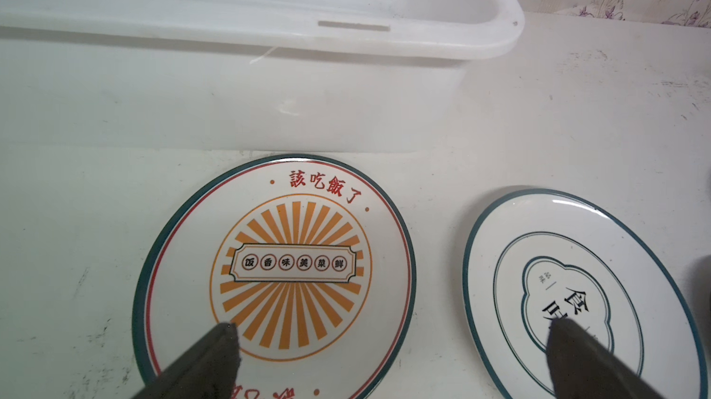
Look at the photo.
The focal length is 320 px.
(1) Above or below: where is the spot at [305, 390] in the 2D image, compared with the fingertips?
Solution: Below
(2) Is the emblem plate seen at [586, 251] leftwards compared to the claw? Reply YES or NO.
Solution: NO
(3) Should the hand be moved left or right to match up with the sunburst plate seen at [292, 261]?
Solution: Left
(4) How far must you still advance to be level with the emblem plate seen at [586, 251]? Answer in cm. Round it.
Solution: About 15 cm
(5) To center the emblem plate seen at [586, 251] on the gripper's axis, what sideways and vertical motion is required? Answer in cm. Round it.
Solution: Right by 17 cm, then down by 10 cm
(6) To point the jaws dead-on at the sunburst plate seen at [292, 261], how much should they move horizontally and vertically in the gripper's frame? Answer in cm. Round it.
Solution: Left by 7 cm, then down by 8 cm
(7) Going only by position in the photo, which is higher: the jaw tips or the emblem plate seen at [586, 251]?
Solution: The emblem plate seen at [586, 251]
